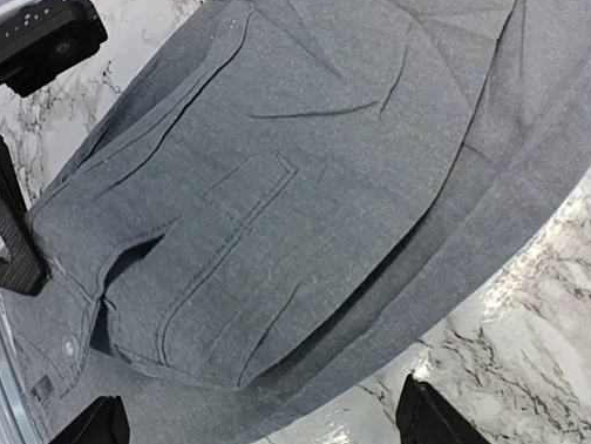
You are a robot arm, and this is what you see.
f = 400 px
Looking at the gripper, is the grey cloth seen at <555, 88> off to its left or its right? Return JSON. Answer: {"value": "right"}
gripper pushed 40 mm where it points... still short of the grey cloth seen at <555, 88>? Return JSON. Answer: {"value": true}
